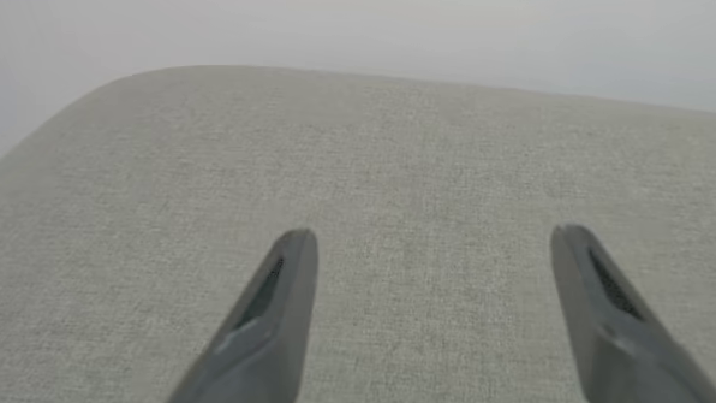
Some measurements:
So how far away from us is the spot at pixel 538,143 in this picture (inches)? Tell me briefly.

Roughly 13.5 inches from the viewpoint.

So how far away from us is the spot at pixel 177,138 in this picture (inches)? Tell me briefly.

Roughly 14.8 inches from the viewpoint.

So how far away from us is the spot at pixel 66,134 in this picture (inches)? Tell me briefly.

Roughly 15.6 inches from the viewpoint.

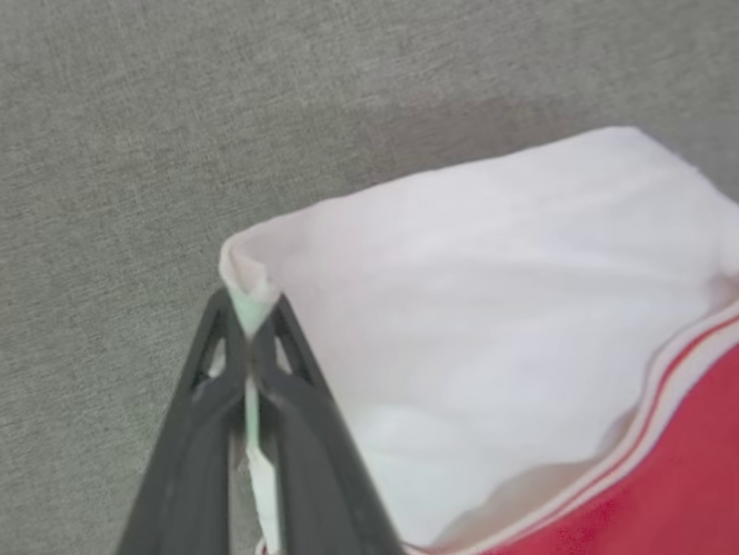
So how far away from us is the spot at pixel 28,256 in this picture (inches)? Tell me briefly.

Roughly 6.8 inches from the viewpoint.

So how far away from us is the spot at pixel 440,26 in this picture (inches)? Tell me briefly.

Roughly 7.7 inches from the viewpoint.

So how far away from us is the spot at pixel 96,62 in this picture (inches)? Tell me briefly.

Roughly 6.8 inches from the viewpoint.

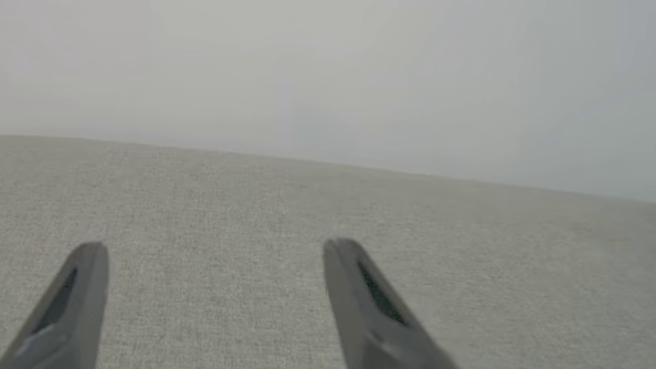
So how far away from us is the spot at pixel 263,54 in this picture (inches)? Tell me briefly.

Roughly 24.1 inches from the viewpoint.

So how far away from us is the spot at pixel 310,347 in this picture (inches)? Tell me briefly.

Roughly 11.3 inches from the viewpoint.

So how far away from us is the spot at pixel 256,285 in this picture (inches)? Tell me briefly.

Roughly 12.6 inches from the viewpoint.

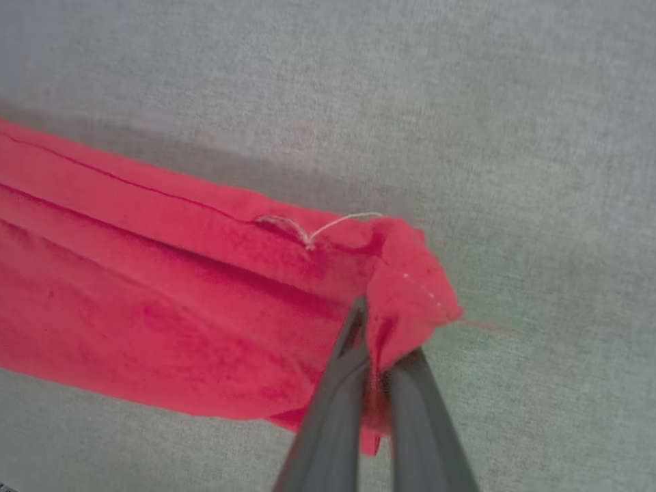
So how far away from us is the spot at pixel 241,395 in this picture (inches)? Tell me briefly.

Roughly 6.5 inches from the viewpoint.

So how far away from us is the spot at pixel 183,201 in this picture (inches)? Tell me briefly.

Roughly 6.4 inches from the viewpoint.

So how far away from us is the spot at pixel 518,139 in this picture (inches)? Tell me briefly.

Roughly 5.7 inches from the viewpoint.

